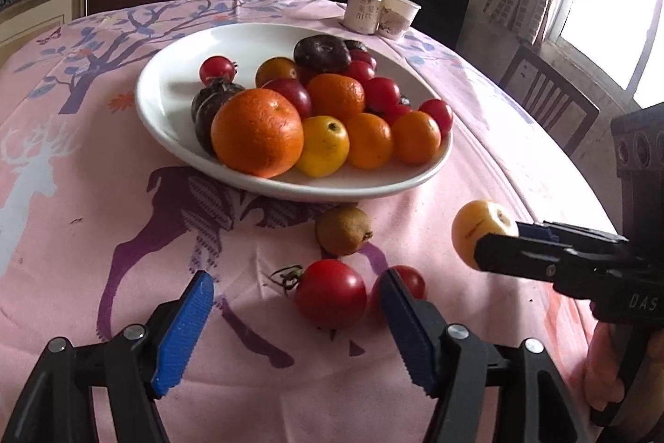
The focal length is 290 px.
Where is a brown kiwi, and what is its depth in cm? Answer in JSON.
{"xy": [343, 231], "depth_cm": 14.0}
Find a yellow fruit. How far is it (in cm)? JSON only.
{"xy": [477, 227], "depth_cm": 12.0}
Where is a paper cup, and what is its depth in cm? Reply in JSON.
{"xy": [400, 15], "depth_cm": 41.7}
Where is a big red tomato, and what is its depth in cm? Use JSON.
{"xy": [330, 294], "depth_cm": 11.4}
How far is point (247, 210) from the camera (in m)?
0.163
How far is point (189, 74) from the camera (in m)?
0.224
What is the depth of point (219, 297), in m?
0.129
